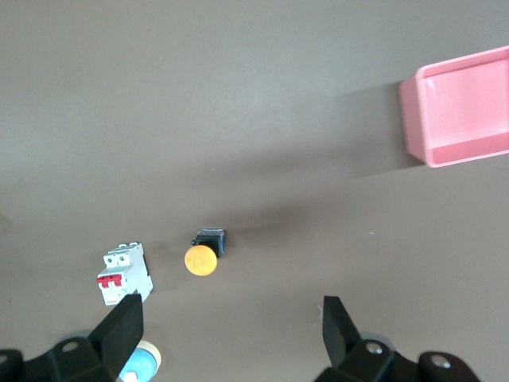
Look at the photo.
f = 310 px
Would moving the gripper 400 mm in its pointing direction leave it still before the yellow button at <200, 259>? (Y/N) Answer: N
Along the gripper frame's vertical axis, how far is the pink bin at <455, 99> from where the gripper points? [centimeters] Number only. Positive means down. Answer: -15.0
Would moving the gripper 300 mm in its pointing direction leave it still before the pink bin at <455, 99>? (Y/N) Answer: N
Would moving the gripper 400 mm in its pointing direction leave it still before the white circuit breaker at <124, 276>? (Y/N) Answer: N
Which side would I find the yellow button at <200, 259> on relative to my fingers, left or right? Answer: left
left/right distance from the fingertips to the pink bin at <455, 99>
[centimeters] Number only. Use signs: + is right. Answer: +26.5
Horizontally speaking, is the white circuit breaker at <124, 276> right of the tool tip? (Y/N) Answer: N
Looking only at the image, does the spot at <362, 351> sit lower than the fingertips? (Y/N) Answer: Y
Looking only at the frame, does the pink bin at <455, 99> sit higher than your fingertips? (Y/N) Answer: Y
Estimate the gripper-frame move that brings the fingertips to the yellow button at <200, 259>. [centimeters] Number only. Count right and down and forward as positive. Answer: [-5.4, +4.4, +20.2]
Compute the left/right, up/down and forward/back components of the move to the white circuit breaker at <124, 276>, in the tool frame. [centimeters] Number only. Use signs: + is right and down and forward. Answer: [-15.8, +7.6, +22.7]
